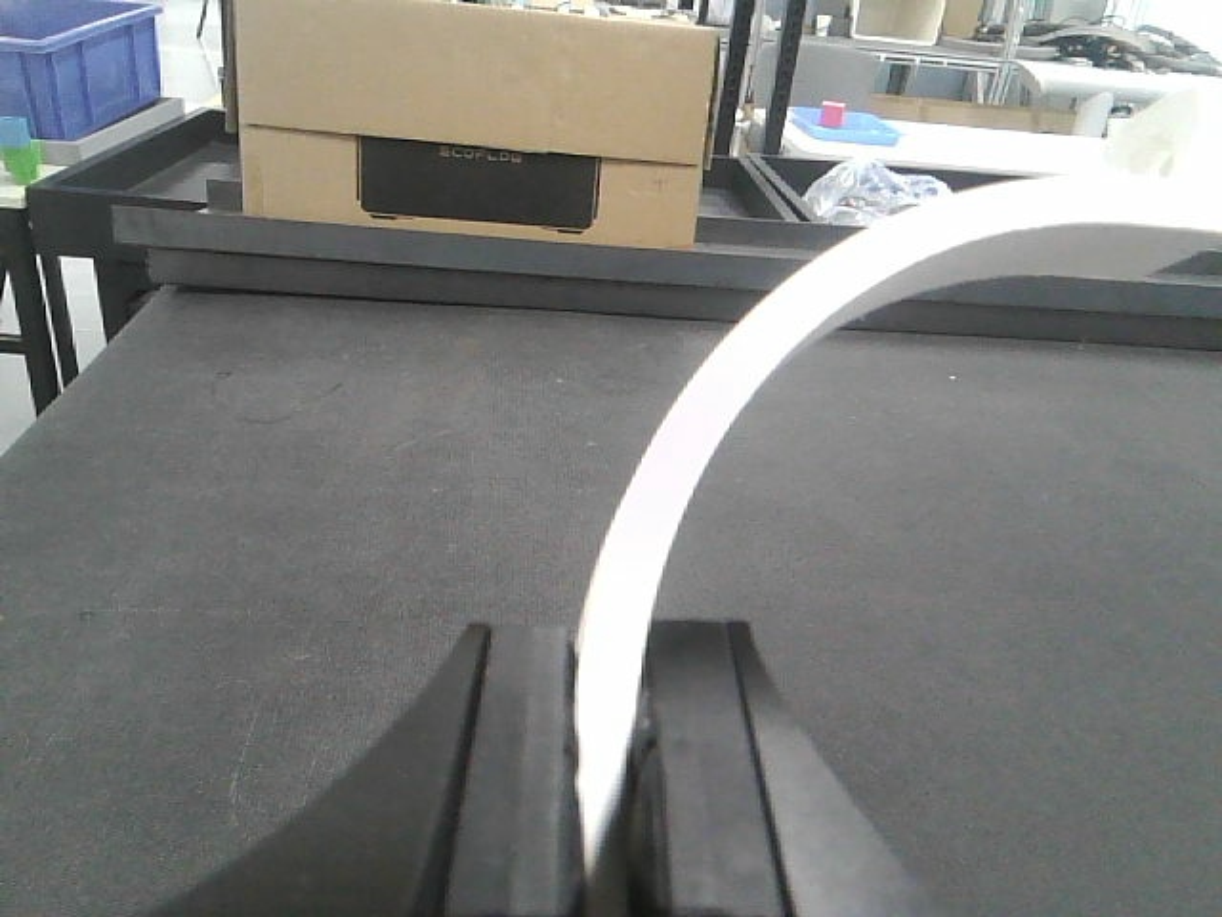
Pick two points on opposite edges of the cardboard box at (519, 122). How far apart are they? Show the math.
Real size ~ 45.1 cm
Endpoints: (239, 99), (707, 138)
Size in pixels = sqrt((707 - 239)**2 + (138 - 99)**2) = 470 px
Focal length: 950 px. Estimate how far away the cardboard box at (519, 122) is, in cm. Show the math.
Distance = focal length * real size / size in pixels = 950 * 45.1 / 470 = 91.2 cm
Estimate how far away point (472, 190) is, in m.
0.96
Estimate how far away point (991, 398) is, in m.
0.91
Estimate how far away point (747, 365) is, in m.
0.12
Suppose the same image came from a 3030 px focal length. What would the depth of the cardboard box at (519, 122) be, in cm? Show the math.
Distance = focal length * real size / size in pixels = 3030 * 45.1 / 470 = 290.8 cm
